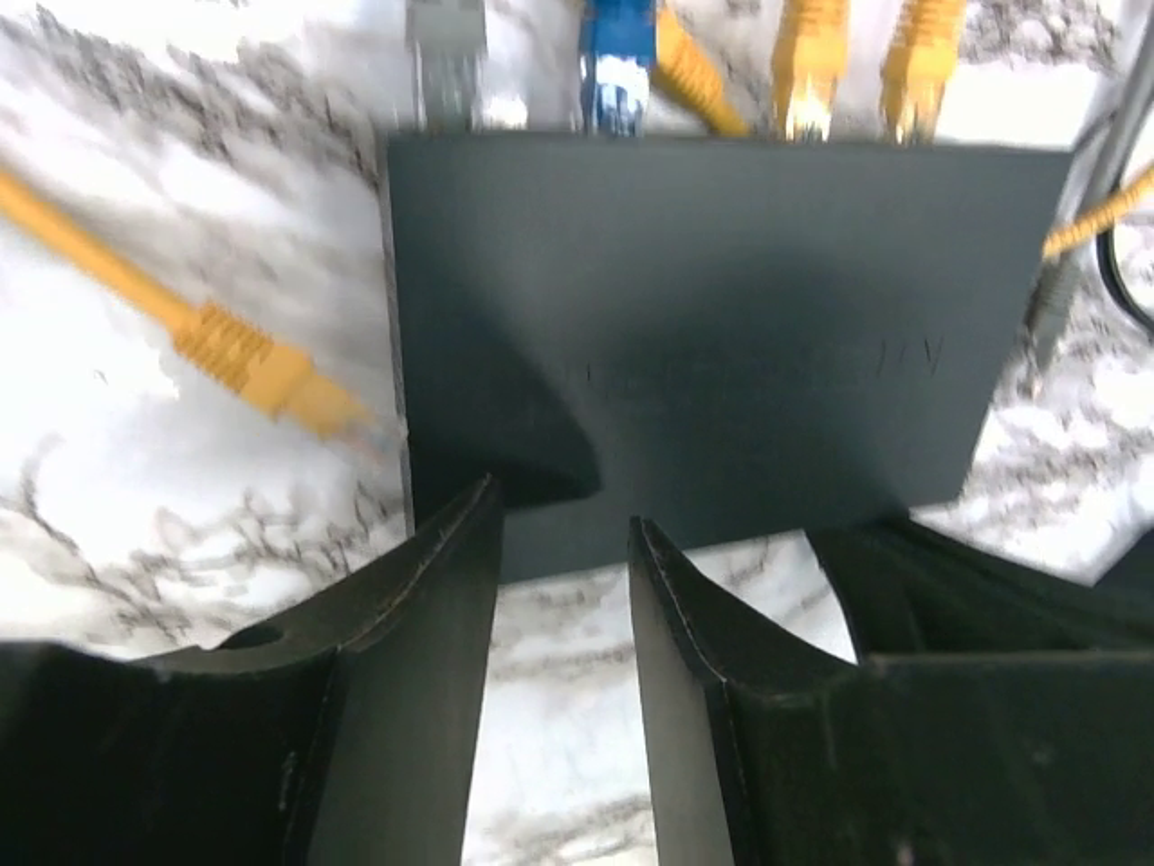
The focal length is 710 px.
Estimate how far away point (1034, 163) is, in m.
0.163
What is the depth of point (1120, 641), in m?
0.150
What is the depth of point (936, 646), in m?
0.183
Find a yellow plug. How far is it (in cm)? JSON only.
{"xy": [812, 53], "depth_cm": 14.4}
